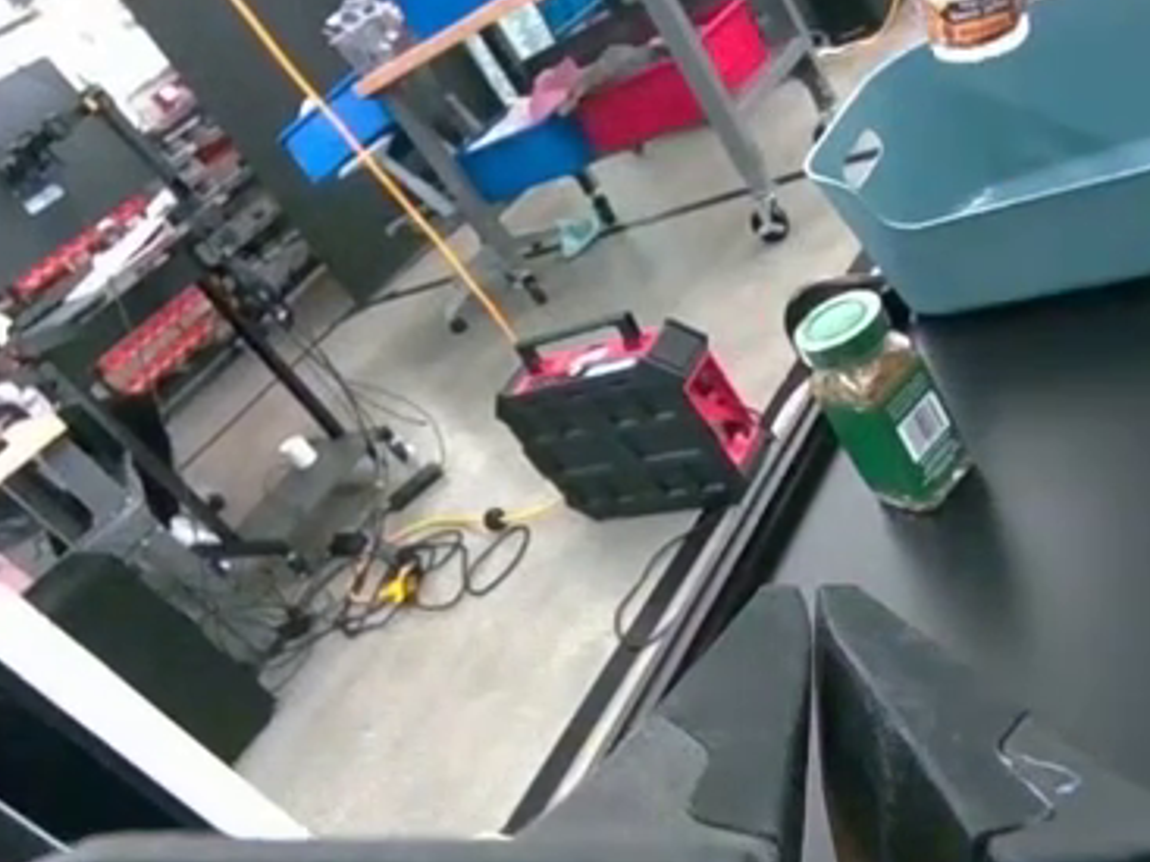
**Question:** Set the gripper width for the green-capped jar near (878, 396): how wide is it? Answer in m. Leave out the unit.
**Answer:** 0.052

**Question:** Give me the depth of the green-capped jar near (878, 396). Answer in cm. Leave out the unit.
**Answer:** 47.3

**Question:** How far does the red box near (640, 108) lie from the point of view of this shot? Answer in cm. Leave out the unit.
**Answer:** 336.0

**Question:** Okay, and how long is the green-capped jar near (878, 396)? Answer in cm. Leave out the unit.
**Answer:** 11.5

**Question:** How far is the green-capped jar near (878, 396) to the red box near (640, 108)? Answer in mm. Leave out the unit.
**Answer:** 3108

